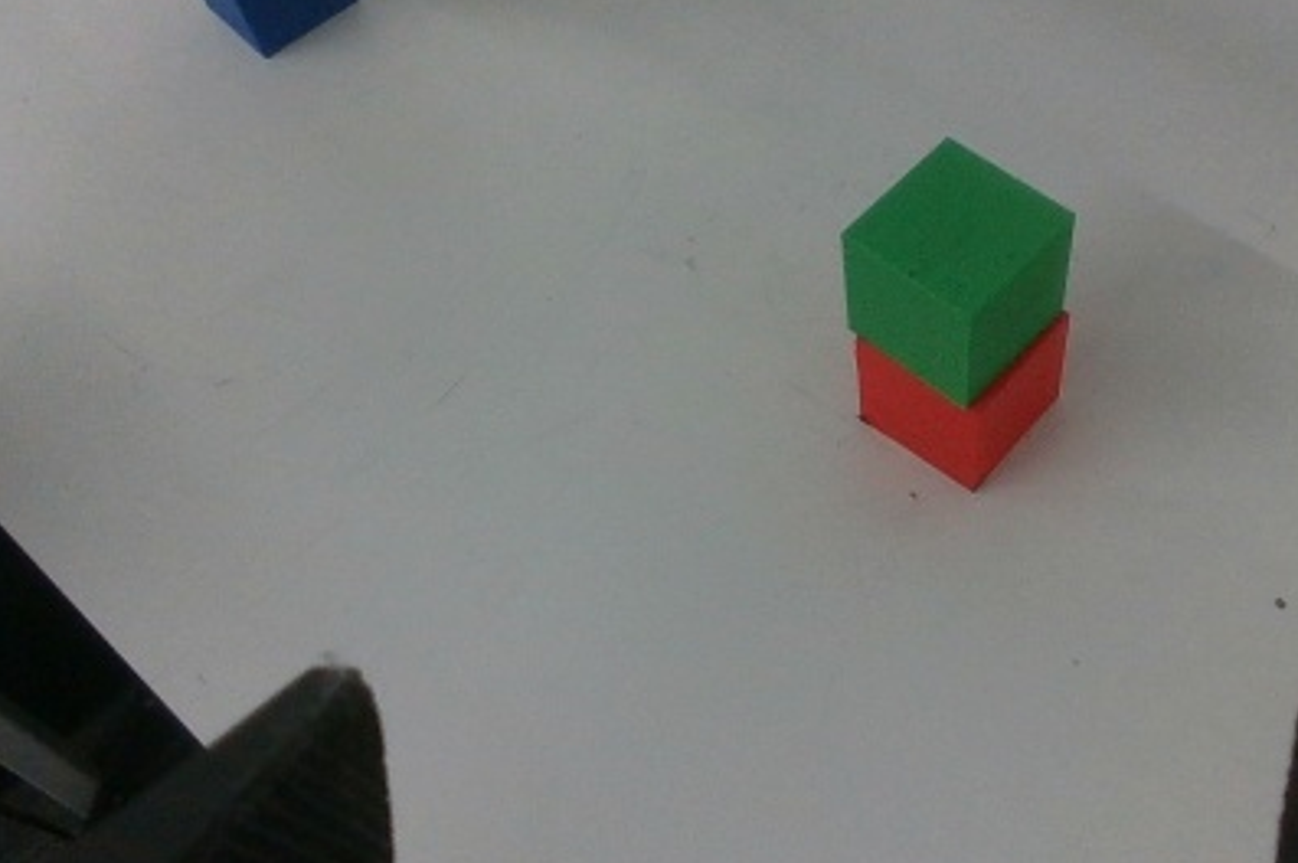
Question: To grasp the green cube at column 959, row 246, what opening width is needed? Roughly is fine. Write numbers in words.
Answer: Seven centimetres

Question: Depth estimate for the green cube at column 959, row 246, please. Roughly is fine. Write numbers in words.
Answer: Forty-three centimetres

